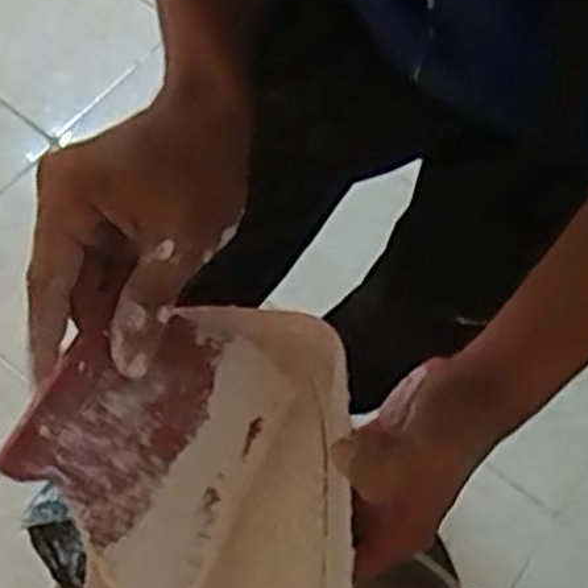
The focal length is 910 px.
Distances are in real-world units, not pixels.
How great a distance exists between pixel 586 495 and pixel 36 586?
2.303 ft

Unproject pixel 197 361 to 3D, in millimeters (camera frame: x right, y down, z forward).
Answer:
(-42, 30, 395)

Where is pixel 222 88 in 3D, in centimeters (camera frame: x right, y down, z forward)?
(-3.0, -8.4, 37.4)

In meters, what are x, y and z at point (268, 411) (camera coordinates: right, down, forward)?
(-0.012, 0.054, 0.419)

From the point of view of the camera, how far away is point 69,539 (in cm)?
58.0

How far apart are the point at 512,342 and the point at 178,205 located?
173 mm

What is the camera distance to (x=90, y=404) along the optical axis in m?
0.354

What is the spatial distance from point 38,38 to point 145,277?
1.250m

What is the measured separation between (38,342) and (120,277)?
0.042m

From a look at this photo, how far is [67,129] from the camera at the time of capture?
1428 mm

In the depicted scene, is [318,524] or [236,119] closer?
[236,119]

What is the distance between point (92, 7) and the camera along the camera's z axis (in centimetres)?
153.0

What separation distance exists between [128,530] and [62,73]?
122.5 cm

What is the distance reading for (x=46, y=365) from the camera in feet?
1.142

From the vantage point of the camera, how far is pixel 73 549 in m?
0.581

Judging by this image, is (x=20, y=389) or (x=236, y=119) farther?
(x=20, y=389)

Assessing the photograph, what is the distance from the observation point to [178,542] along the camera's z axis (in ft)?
1.231

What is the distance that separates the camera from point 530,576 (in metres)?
1.145

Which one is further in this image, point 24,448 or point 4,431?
point 4,431

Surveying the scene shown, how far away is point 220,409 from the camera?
1.310 feet

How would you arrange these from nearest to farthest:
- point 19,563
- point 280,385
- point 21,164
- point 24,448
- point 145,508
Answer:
point 24,448, point 145,508, point 280,385, point 19,563, point 21,164

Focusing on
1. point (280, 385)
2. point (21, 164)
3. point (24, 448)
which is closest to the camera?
point (24, 448)
